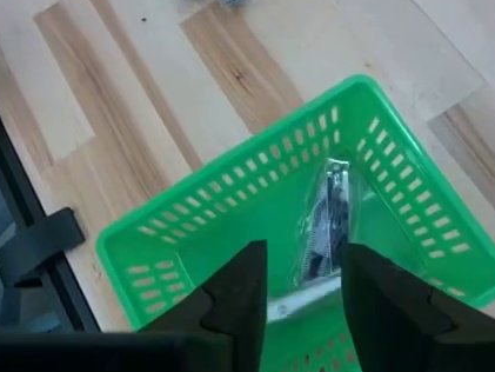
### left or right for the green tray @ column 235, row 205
left

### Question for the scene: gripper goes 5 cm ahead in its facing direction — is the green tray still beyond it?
yes

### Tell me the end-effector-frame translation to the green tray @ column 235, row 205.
left: 3.0 cm, down: 3.1 cm, forward: 10.8 cm

